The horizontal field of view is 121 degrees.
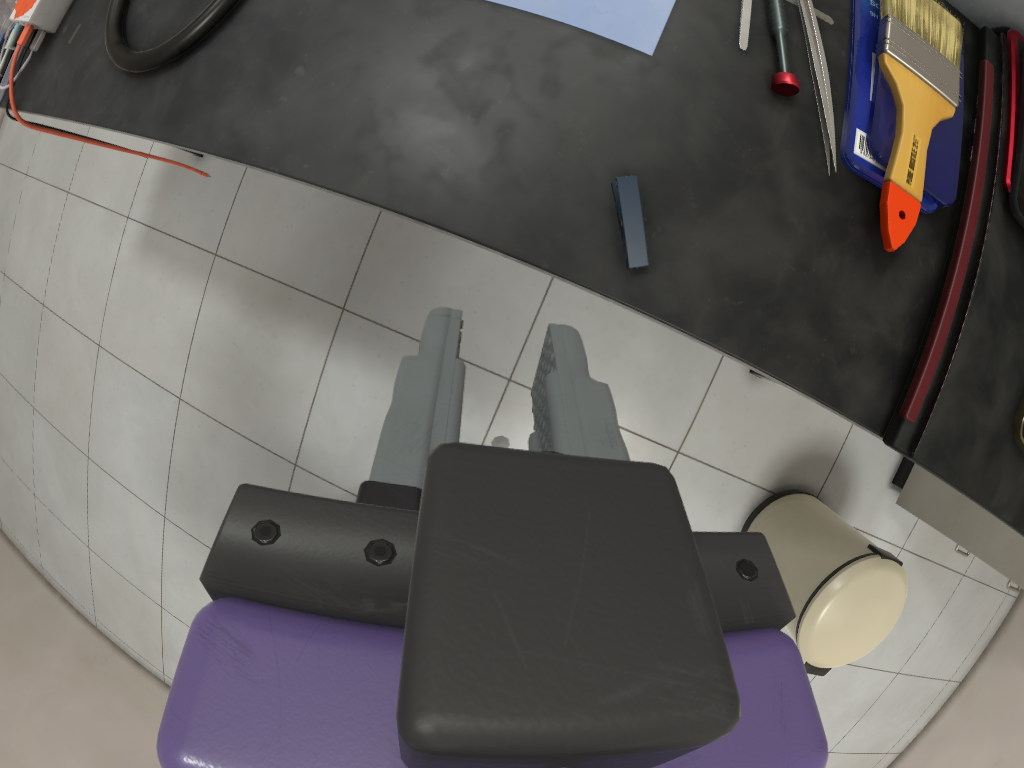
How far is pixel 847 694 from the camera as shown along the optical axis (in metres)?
1.07

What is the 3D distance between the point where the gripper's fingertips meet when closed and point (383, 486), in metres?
0.08

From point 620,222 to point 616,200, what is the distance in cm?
1.2

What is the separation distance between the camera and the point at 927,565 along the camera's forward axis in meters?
0.98

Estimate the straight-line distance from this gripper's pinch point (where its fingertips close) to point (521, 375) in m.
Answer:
0.84

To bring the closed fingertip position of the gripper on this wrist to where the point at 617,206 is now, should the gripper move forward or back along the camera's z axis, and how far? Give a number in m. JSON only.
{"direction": "forward", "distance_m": 0.063}

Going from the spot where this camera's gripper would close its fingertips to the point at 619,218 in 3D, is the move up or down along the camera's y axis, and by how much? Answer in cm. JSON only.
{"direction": "up", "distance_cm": 7.0}

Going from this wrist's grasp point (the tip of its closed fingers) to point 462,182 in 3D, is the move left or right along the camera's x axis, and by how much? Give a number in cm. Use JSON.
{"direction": "left", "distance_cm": 2.1}

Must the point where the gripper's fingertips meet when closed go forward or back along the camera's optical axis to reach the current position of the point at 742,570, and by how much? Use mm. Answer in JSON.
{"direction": "back", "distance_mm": 85}

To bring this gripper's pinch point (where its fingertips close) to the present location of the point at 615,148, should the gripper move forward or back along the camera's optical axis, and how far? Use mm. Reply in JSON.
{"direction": "forward", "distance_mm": 61}

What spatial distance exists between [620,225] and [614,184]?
0.02m

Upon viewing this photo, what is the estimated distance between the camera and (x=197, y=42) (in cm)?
21.9

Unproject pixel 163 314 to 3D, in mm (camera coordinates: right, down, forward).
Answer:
(-930, -185, 1049)

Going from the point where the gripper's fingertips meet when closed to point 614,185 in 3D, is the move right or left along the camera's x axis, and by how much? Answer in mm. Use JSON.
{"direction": "right", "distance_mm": 54}

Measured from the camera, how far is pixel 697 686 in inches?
1.40

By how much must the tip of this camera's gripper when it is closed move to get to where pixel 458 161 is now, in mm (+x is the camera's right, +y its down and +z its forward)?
(-23, -102, 68)

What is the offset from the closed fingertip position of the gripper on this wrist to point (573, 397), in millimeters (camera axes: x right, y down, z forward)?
(20, 14, -36)

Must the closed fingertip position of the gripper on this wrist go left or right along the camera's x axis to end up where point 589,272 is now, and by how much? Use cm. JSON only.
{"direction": "right", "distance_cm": 4.2}

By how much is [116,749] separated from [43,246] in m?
1.75

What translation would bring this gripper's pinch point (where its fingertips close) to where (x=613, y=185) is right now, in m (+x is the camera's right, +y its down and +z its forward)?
(0.054, -0.086, 0.061)
